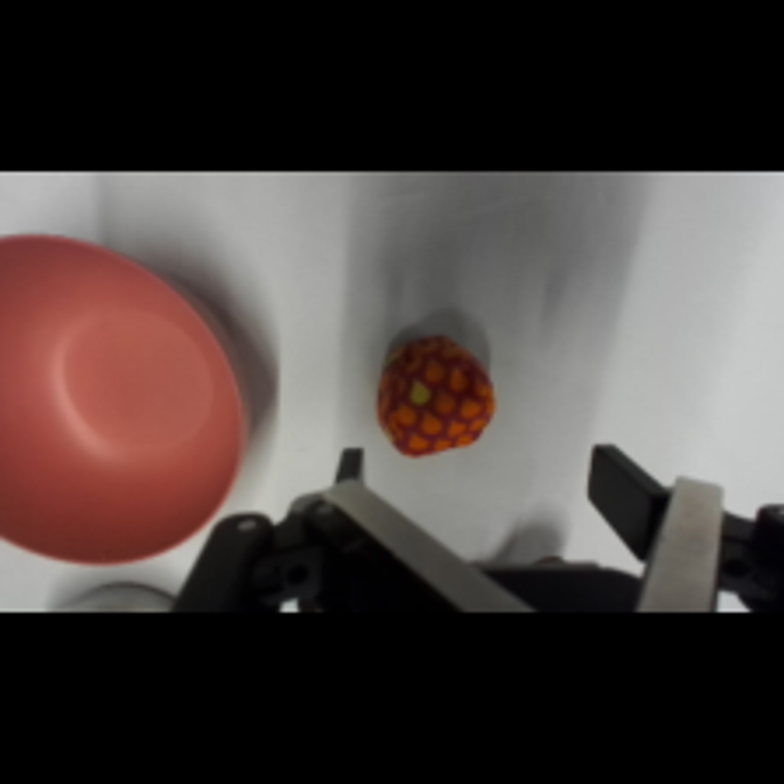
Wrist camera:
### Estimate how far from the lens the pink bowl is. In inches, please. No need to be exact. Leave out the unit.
11

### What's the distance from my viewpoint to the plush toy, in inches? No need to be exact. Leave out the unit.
8

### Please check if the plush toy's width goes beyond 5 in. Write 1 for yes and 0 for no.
0

